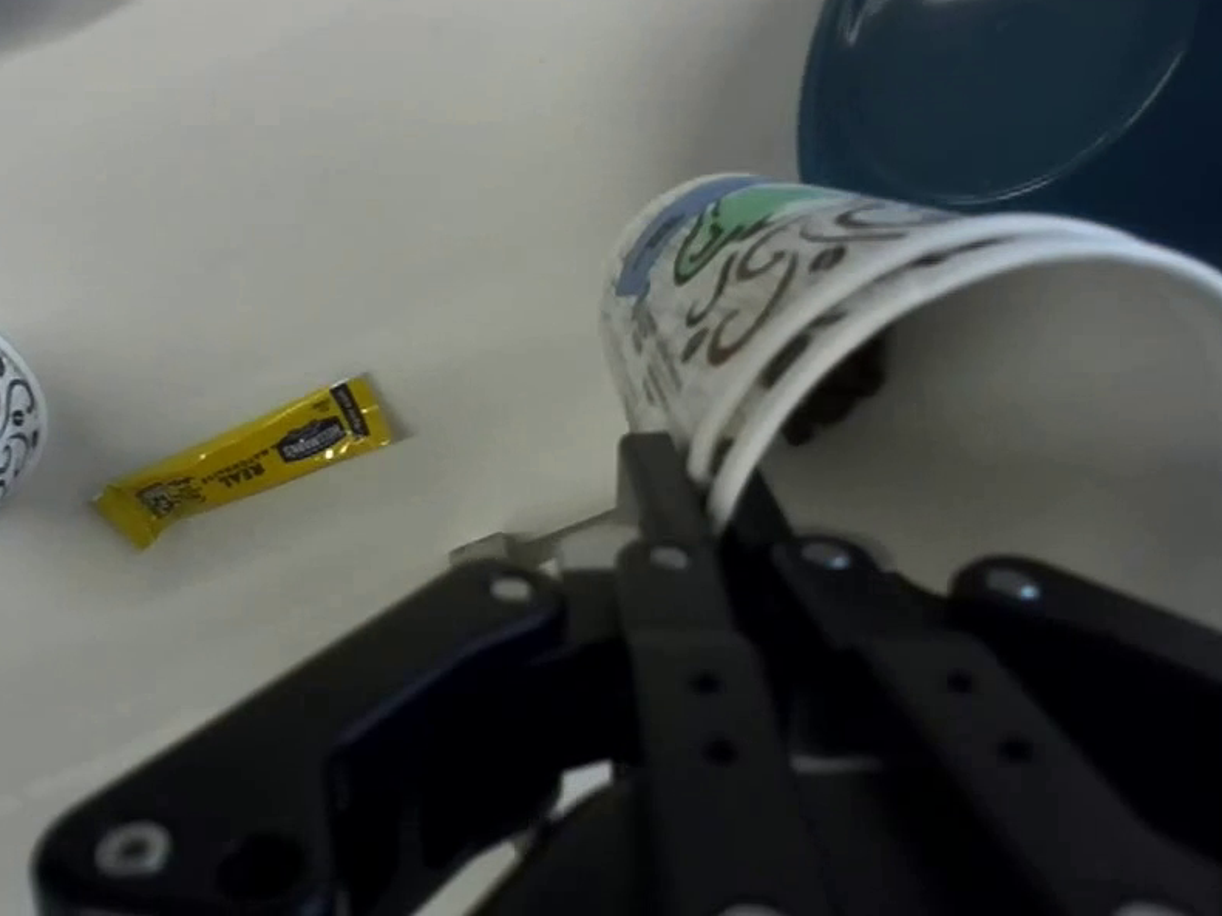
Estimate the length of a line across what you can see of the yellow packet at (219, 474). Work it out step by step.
True size ≈ 10.9 cm
Endpoints: (110, 521), (380, 406)
Size in pixels = √((380 − 110)² + (521 − 406)²) = 293 px
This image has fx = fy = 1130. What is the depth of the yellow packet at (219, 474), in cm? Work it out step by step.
Distance from the camera = focal length × true size ÷ size in pixels = 1130 × 10.9 ÷ 293 = 42.0 cm
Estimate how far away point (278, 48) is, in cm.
34.1
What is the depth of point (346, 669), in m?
0.107
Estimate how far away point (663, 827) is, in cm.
7.9
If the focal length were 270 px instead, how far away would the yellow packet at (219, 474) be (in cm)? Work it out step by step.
Distance from the camera = focal length × true size ÷ size in pixels = 270 × 10.9 ÷ 293 = 10.0 cm
